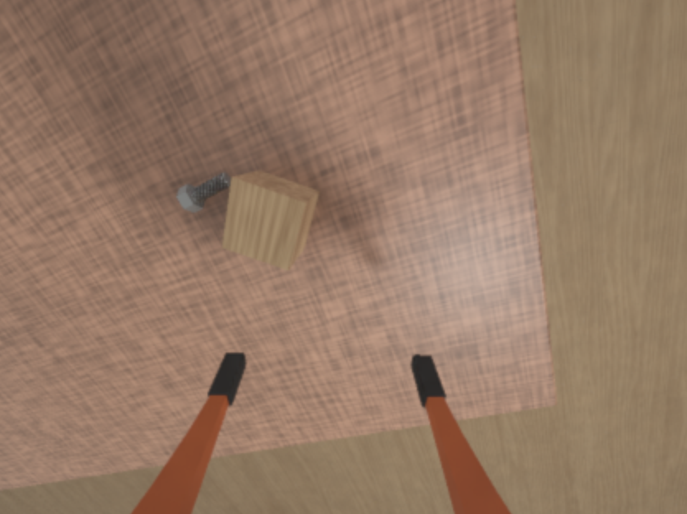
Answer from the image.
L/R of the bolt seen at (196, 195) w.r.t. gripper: Left.
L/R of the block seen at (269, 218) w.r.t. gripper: Left.
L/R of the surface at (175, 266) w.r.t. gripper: Left.
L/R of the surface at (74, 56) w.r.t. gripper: Left.
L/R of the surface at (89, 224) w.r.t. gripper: Left.
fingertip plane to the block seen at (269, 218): 4.2cm.
